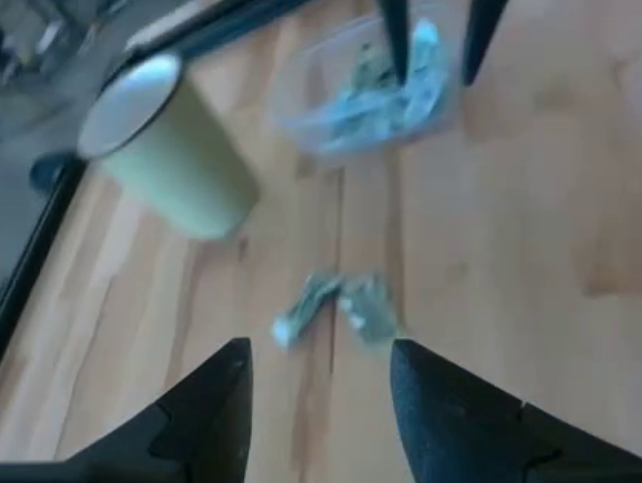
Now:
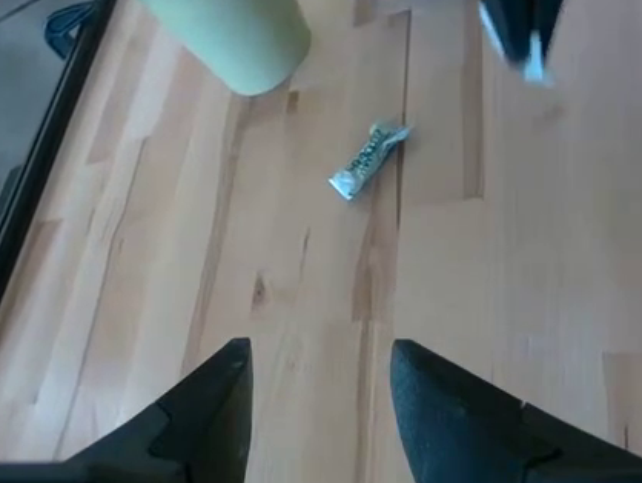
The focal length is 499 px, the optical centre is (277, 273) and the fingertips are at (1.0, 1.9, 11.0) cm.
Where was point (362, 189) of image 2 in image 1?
[299, 336]
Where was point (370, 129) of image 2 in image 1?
[307, 279]
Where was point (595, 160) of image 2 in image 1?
[496, 314]
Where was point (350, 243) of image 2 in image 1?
[289, 389]
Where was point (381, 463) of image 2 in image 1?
out of view
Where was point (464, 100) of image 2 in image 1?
[387, 254]
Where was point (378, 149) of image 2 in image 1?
[313, 298]
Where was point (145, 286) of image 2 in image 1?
[104, 424]
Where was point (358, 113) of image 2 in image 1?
[297, 262]
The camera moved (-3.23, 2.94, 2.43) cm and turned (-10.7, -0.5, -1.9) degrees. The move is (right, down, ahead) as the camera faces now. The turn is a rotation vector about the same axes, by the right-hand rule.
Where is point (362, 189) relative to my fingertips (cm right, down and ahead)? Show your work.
Same point in image 1: (299, 336)
Lens distortion: small
Corrected for the turn = (299, 336) rotated by (10.7, 0.5, 1.9) degrees = (303, 243)
Shift in x = 303 - 362 = -59 px
Pixels from centre = 303 - 277 = 26 px
Depth = (focal length × move right - pixels from centre × move ahead) / shift = (499 × (-3.23) - 26 × 2.43) / (-59) = (-1611.77 - 63.18) / (-59) = -1674.95 / (-59) = 28.4 cm
Right of the camera = (x - centre x) × depth / focal length = (362 - 277) × 28.4 / 499 = 4.8 cm
Down from the camera = (y - centre y) × depth / focal length = (189 - 273) × 28.4 / 499 = -4.8 cm
From the fingertips = (right, down, depth) - fingertips = (4.8, -4.8, 28.4) - (1.0, 1.9, 11.0) = (3.8, -6.7, 17.4) cm
If I closed now, would that point be between the fingertips? no
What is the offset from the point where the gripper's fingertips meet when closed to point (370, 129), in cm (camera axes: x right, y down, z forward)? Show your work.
Same point in image 1: (307, 279)
Lens distortion: small
Corrected for the turn = (307, 279) rotated by (10.7, 0.5, 1.9) degrees = (313, 186)
Shift in x = 313 - 370 = -57 px
Pixels from centre = 313 - 277 = 36 px
Depth = (focal length × move right - pixels from centre × move ahead) / shift = (499 × (-3.23) - 36 × 2.43) / (-57) = (-1611.77 - 87.48) / (-57) = -1699.25 / (-57) = 29.8 cm
Right of the camera = (x - centre x) × depth / focal length = (370 - 277) × 29.8 / 499 = 5.6 cm
Down from the camera = (y - centre y) × depth / focal length = (129 - 273) × 29.8 / 499 = -8.6 cm
From the fingertips = (right, down, depth) - fingertips = (5.6, -8.6, 29.8) - (1.0, 1.9, 11.0) = (4.6, -10.5, 18.8) cm
If I closed now, would that point be between the fingertips? no
